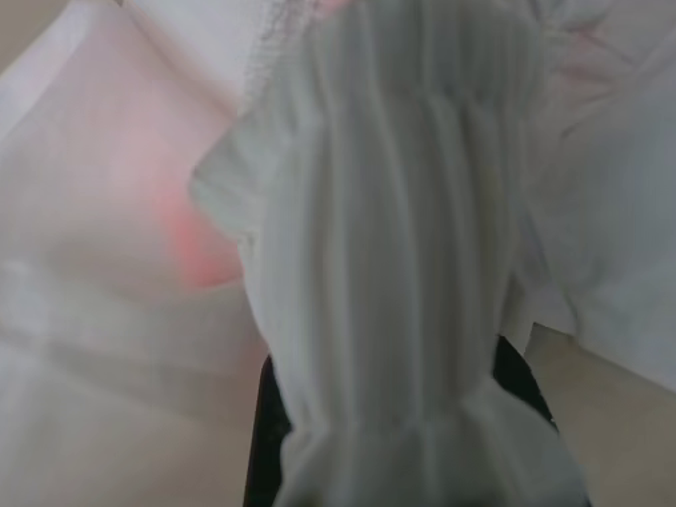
bunched elastic waistband pixel:
[390, 244]
range the spot at [546, 304] to the spot at [354, 11]:
8.5 centimeters
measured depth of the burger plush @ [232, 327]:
No burger plush in view
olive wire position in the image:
Not in view
